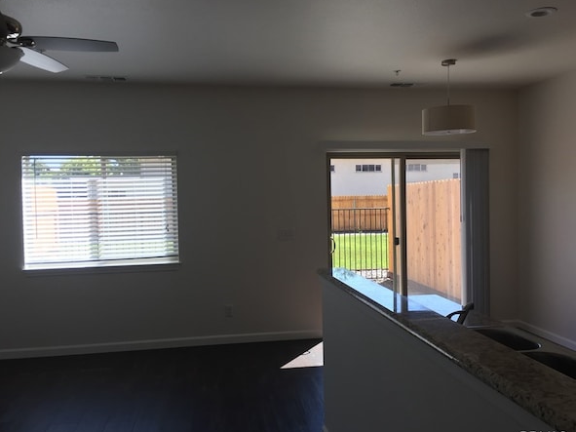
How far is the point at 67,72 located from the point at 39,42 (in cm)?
183

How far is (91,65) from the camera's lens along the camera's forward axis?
3927 mm

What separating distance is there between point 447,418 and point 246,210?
372 centimetres

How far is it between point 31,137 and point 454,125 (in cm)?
388

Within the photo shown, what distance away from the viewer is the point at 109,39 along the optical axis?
3.28 meters

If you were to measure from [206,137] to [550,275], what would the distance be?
3.85m

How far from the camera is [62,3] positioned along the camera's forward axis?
2689mm

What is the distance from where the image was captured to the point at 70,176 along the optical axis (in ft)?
15.2

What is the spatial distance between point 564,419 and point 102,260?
4.54 meters

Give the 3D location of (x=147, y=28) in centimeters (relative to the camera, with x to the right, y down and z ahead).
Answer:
(-93, -124, 310)

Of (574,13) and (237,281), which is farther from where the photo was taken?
(237,281)

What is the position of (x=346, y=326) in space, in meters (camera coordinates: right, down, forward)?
(0.30, 0.56, 2.37)

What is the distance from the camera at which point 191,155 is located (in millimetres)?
4780

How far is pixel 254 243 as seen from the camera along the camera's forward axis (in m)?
4.92

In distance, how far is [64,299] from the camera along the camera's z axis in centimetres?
461

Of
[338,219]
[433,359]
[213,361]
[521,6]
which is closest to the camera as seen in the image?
[433,359]

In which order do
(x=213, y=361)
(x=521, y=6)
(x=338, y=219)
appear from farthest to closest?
1. (x=338, y=219)
2. (x=213, y=361)
3. (x=521, y=6)

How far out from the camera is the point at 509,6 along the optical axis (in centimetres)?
280

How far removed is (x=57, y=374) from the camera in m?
4.07

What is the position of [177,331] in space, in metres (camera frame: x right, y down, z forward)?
(-1.12, 1.17, 4.80)

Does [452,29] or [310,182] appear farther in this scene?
[310,182]

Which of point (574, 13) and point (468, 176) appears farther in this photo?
point (468, 176)

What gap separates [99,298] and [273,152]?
7.46 feet
